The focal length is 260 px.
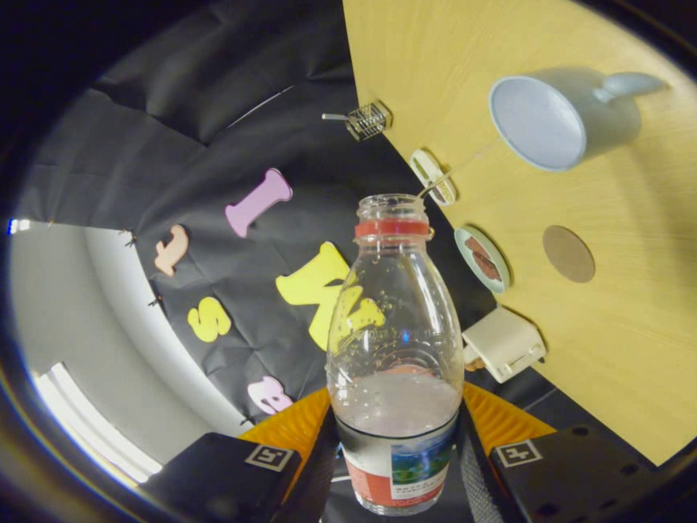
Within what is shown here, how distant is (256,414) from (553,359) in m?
1.35

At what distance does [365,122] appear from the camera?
1.846ft

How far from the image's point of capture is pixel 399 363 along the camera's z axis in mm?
86

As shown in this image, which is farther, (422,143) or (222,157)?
(222,157)

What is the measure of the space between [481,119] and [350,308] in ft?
1.10

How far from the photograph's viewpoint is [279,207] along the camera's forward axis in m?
0.90

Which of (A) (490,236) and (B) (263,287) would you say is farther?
(B) (263,287)

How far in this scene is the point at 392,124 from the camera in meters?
0.60

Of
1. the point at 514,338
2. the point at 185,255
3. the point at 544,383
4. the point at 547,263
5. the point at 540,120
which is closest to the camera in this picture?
the point at 540,120

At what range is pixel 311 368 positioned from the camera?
96.5 cm

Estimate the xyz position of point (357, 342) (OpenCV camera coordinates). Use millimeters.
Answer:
(3, 33, 91)

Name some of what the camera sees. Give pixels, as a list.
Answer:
- pale wooden table (675,305)

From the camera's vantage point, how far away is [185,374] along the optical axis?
4.087ft

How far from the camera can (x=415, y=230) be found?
9.6cm

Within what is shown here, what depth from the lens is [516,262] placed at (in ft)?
1.51

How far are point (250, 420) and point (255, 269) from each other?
96.0 centimetres

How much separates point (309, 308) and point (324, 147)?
648mm

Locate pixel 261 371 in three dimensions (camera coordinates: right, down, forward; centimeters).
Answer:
(-40.8, 54.3, 103.6)
